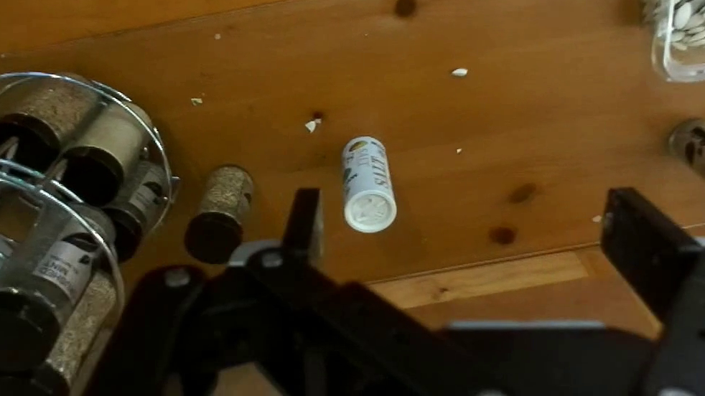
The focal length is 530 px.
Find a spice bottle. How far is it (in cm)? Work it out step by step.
Position in the image: (10, 325)
Opposite edges: (0, 270), (66, 321)
Size in pixels = √((66 - 0)² + (321 - 270)²) = 83 px
Actual size ≈ 4.2 cm
Distance from the camera = focal length · actual size / size in pixels = 530 · 4.2 / 83 = 26.8 cm
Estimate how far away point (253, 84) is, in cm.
44.9
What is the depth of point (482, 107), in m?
0.472
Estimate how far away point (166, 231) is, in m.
0.511
